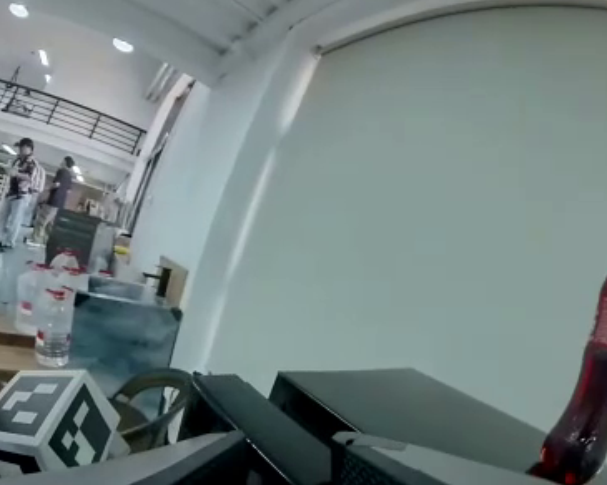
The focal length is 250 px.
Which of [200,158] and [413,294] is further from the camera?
[200,158]

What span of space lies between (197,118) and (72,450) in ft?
8.537

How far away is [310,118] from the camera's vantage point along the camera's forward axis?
4.351 ft

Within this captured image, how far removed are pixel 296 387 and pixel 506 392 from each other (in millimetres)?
593

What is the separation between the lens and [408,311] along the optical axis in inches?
26.32

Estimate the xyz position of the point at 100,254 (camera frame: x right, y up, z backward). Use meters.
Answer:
(-1.868, -0.015, -1.962)

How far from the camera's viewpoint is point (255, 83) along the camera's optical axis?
1489 millimetres

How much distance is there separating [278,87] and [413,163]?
961mm

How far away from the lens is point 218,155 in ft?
4.791

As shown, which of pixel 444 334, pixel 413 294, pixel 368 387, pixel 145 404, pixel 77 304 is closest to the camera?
pixel 368 387

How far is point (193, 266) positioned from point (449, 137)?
121.1cm

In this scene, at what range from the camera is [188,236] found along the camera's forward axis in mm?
1387

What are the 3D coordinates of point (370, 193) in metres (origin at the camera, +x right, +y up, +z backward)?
(0.234, 0.178, -0.908)

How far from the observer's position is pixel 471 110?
0.747m

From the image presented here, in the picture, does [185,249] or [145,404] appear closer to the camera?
[145,404]

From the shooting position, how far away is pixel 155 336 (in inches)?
40.68

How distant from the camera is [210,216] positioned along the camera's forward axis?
125.7 cm

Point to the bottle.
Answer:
[602, 366]
